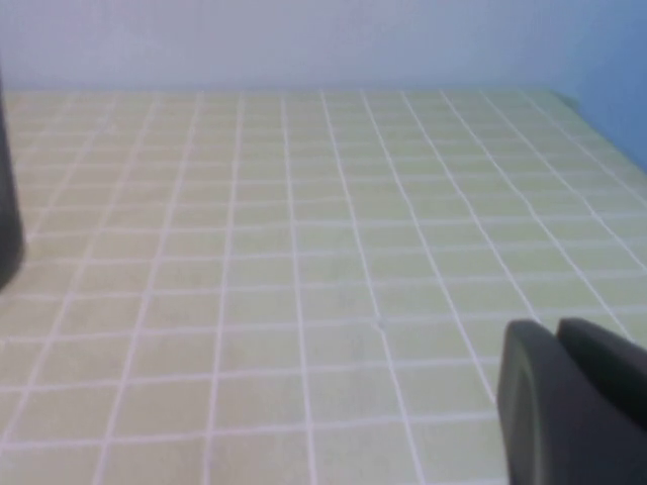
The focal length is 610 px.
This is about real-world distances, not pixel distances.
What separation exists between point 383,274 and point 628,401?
34.4cm

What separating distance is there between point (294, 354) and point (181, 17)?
47.1 centimetres

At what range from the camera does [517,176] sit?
1.887 ft

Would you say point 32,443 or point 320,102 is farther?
point 320,102

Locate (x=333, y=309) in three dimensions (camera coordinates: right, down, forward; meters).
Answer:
(0.008, 0.035, 0.397)

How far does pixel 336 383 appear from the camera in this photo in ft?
1.118

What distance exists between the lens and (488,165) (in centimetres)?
59.6

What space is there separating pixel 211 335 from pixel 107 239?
146mm

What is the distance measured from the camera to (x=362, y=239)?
473mm

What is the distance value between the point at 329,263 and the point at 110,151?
28.9cm

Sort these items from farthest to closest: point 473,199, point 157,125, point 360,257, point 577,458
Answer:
1. point 157,125
2. point 473,199
3. point 360,257
4. point 577,458

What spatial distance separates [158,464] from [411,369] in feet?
0.478

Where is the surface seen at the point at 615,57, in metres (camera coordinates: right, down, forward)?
(0.336, -0.227, 0.707)

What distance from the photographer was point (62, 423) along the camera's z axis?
31.3 centimetres

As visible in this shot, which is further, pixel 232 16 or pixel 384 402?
pixel 232 16

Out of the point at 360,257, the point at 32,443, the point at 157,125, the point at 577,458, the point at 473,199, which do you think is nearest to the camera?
the point at 577,458

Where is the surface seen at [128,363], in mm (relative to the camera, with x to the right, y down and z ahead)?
(-110, 62, 352)

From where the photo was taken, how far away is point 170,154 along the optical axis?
605 mm

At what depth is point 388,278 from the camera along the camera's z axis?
1.411ft

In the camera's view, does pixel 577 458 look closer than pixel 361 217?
Yes

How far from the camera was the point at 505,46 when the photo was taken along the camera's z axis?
0.725 meters

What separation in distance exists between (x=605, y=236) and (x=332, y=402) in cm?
28.2

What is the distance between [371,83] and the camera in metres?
0.740
